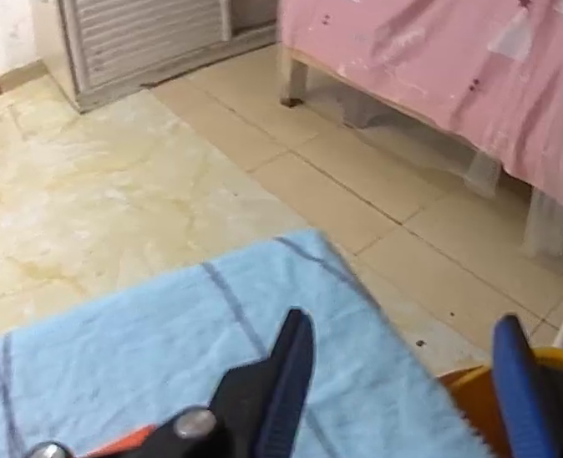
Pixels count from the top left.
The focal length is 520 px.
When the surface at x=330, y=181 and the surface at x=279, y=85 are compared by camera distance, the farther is the surface at x=279, y=85.
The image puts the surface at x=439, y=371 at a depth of 1.11 meters.
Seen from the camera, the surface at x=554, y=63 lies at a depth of 1.09 meters.
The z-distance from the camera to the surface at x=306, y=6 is 1.66 meters.
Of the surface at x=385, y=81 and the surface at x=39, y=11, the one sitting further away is the surface at x=39, y=11.
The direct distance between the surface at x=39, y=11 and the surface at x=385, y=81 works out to 1.58 meters.
